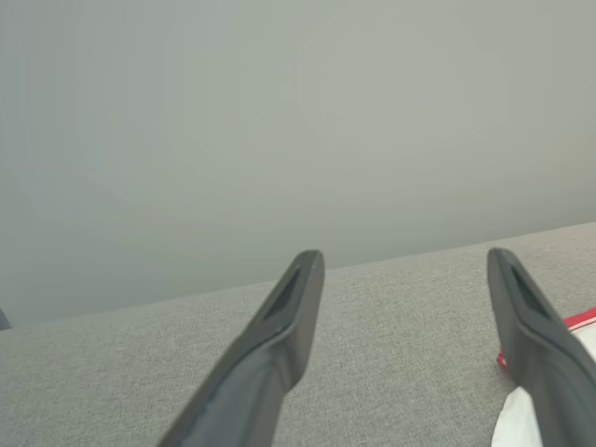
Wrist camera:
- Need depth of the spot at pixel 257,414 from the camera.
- Somewhere near 7.0 cm.
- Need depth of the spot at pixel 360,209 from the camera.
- Somewhere near 63.6 cm.
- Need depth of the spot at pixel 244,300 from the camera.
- Somewhere near 41.6 cm.
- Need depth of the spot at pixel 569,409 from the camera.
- Somewhere near 5.6 cm.
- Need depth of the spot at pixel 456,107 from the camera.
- Somewhere near 56.6 cm.
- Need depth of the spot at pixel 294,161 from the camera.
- Somewhere near 59.8 cm.
